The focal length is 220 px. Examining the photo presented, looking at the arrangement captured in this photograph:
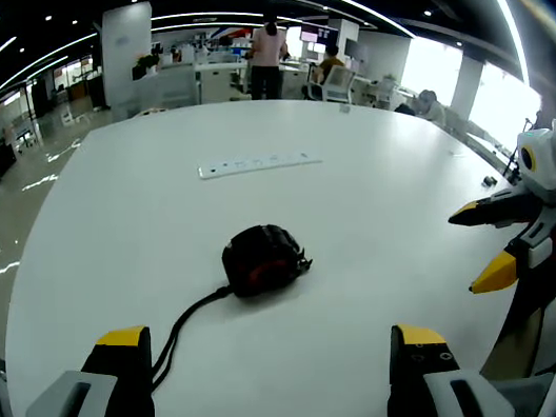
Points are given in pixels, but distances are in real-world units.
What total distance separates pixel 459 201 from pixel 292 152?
539 mm

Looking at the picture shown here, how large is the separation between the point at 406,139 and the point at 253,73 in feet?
8.275

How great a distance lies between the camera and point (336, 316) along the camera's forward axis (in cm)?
25.1

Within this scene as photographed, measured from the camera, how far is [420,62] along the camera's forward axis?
392.5 centimetres

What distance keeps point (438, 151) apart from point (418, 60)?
551.1cm

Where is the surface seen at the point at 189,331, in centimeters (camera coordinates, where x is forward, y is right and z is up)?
(21.7, -10.5, -14.1)

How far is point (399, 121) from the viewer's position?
3.744ft

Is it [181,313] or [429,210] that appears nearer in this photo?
[181,313]

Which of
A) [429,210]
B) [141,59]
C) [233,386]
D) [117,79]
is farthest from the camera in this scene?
[117,79]

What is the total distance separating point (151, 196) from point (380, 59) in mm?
6860

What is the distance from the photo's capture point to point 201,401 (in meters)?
0.156

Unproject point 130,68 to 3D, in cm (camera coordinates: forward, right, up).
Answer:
(356.1, -339.9, 328.4)

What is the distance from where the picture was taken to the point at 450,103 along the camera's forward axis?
357.1cm

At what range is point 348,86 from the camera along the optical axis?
2.703 m

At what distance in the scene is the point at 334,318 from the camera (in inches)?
9.80

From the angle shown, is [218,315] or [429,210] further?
[429,210]

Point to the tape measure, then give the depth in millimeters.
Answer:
[263,259], 220 millimeters

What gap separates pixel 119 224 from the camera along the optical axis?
32.3cm
